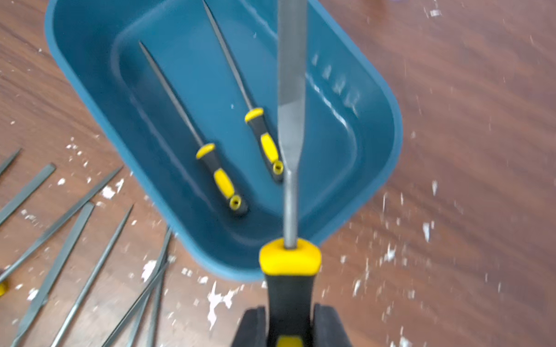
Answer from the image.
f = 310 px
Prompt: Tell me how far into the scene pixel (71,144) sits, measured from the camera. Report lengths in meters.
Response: 0.262

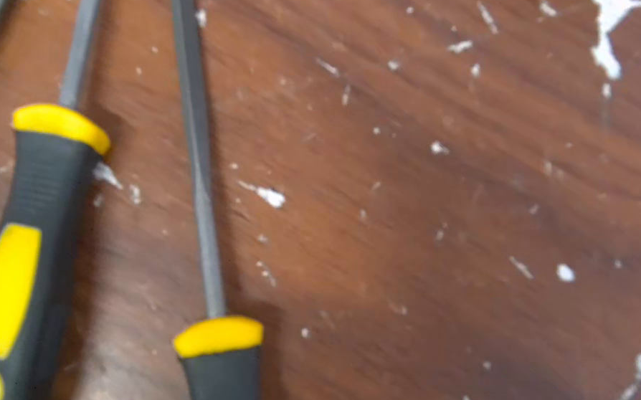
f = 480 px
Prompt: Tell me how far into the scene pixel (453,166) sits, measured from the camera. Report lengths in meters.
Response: 0.115

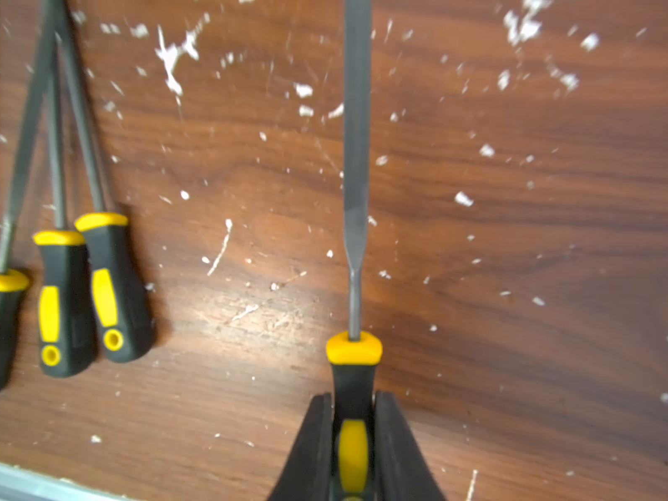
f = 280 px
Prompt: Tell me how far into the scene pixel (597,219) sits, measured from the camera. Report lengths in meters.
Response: 0.114

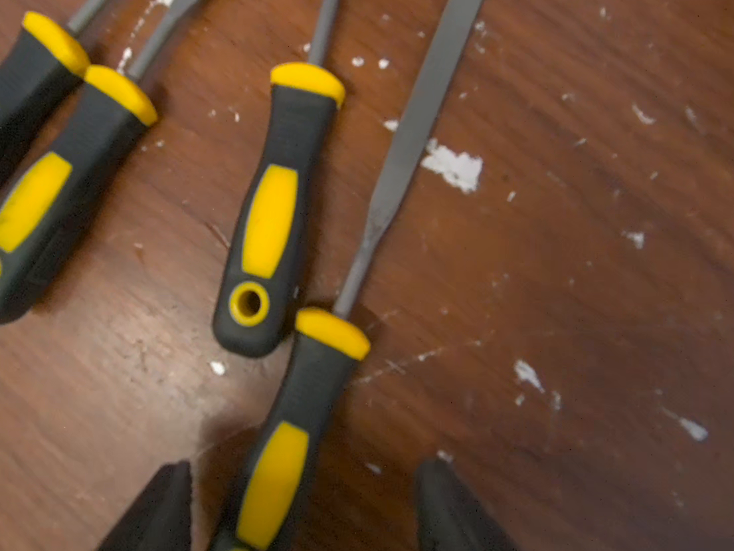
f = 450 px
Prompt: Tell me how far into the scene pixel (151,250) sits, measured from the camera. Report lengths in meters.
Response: 0.105

